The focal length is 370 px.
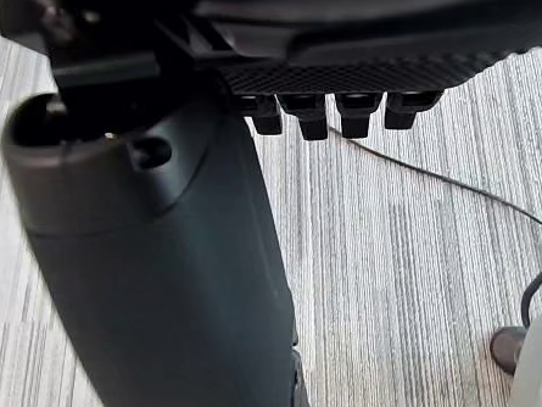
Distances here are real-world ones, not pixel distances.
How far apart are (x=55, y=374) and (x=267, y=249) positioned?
852 millimetres

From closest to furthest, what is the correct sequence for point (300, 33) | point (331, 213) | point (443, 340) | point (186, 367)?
point (300, 33) < point (186, 367) < point (443, 340) < point (331, 213)

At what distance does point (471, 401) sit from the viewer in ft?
1.509

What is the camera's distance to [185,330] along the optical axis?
0.237 feet

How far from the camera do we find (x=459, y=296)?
489mm

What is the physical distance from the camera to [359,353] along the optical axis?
20.85 inches

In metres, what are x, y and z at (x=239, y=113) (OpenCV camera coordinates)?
(-0.006, -0.018, 0.076)

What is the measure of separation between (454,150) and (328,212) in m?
0.220

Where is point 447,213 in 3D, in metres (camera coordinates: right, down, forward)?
(0.261, 0.016, 0.516)

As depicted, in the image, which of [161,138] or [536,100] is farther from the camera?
[536,100]

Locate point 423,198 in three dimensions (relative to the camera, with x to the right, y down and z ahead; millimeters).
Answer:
(232, -8, 535)

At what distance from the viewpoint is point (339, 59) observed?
0.057 m

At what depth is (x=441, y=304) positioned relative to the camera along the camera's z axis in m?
0.497

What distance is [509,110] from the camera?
508mm

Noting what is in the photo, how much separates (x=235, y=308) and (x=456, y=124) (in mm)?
567

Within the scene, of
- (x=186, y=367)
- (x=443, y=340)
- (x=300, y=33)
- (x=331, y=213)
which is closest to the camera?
(x=300, y=33)

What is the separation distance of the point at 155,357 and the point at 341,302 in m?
0.512

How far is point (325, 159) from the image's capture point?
61.6 centimetres

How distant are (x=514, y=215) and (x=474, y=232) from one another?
0.195ft

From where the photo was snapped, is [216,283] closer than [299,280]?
Yes

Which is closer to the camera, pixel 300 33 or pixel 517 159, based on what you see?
pixel 300 33

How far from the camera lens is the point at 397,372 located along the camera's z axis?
0.504 metres
